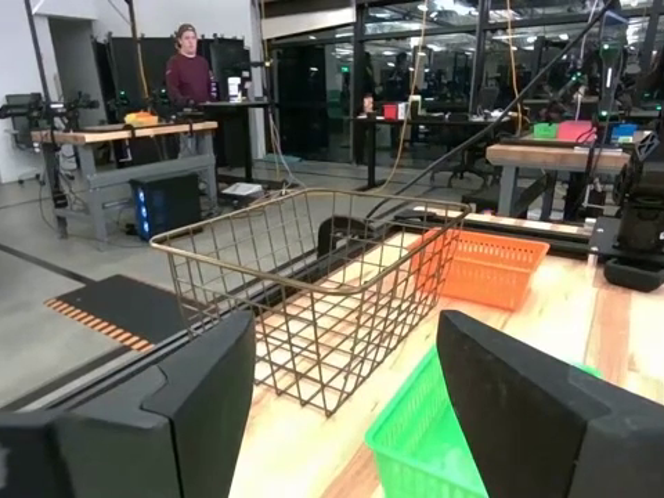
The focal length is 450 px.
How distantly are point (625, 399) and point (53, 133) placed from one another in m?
3.42

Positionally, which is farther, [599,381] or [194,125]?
[194,125]

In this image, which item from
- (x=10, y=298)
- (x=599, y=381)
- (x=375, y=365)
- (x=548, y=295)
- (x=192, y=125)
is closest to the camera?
(x=599, y=381)

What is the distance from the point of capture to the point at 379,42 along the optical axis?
4179mm

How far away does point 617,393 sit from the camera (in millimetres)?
67

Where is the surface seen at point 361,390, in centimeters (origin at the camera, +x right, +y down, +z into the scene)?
(2.5, 12.3, 39.0)

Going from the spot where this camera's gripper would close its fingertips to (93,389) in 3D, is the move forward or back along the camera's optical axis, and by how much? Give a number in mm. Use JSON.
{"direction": "forward", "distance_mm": 246}

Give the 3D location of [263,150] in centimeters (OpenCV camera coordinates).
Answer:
(-78.9, -113.1, 510.2)

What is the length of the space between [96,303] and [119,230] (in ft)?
4.49

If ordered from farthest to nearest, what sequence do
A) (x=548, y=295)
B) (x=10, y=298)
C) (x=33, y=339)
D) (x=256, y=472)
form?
(x=10, y=298)
(x=33, y=339)
(x=548, y=295)
(x=256, y=472)

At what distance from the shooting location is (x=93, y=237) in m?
3.38

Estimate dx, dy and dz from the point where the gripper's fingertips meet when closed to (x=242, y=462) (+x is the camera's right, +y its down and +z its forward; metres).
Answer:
(-0.068, 0.132, 0.204)

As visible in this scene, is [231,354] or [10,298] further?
[10,298]

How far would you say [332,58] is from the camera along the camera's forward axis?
4.61 meters

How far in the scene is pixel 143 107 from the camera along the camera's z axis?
3.60 m

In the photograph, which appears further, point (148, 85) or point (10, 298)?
point (148, 85)

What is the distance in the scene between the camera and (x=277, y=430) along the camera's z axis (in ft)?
1.12

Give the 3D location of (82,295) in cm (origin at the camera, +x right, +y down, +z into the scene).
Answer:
(-139.1, 25.8, 241.5)

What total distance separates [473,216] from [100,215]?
2.92m

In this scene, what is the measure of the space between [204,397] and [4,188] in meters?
5.76

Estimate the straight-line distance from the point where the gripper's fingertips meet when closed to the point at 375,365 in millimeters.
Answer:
331

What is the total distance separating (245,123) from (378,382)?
4113mm

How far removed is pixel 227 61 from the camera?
3.99m

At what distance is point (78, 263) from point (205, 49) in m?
2.15

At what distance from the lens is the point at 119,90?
12.103 ft

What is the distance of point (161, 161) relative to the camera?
3348mm

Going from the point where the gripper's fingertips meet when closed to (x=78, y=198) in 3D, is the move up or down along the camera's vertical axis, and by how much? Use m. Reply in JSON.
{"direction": "up", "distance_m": 0.410}
